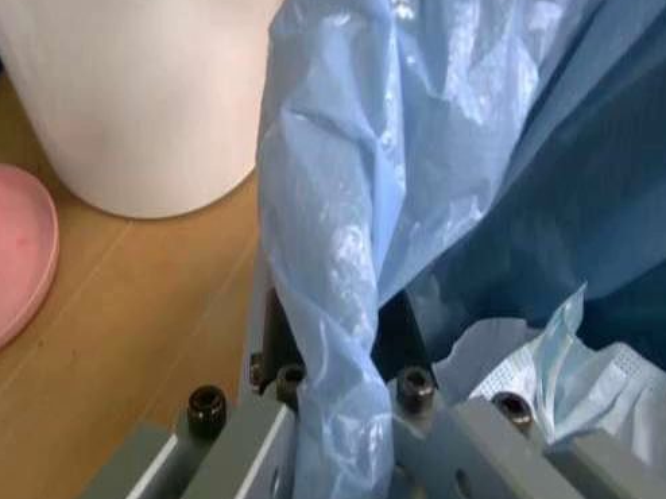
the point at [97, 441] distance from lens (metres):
0.43
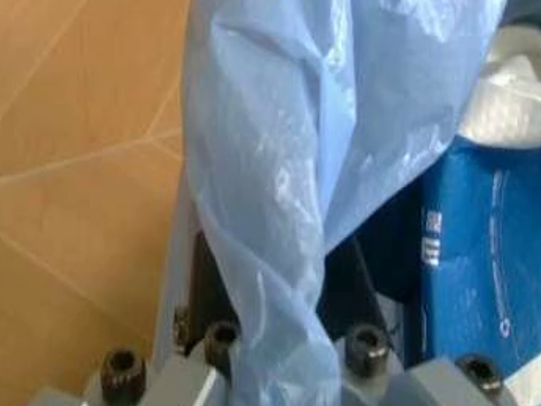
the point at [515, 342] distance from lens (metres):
0.19
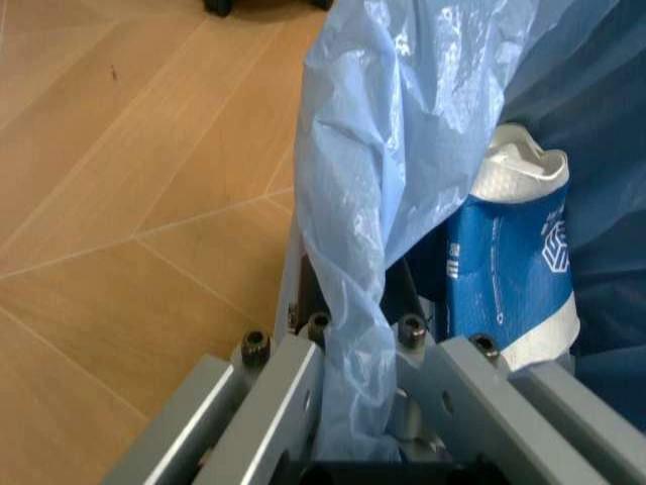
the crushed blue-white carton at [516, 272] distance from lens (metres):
0.19
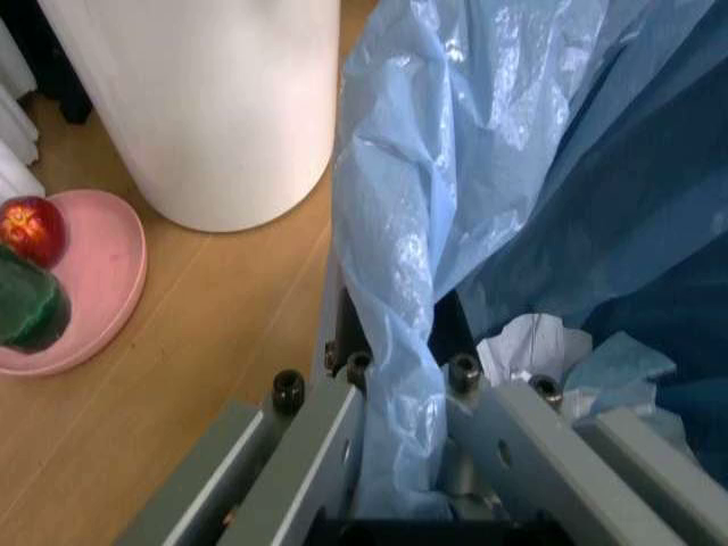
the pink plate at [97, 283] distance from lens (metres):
0.50
